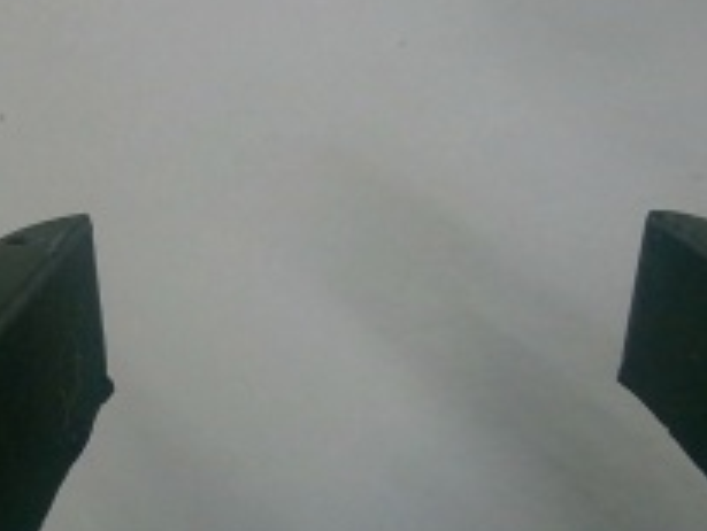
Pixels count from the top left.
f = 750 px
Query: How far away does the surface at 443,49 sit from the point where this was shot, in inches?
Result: 7.0 in
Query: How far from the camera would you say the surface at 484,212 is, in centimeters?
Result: 16.1 cm
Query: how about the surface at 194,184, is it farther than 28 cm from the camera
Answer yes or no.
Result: no
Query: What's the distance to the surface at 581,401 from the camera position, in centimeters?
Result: 14.2 cm
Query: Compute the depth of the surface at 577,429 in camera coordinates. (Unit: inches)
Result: 5.5 in
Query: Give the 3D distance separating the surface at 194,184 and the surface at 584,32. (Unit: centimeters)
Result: 9.6 cm
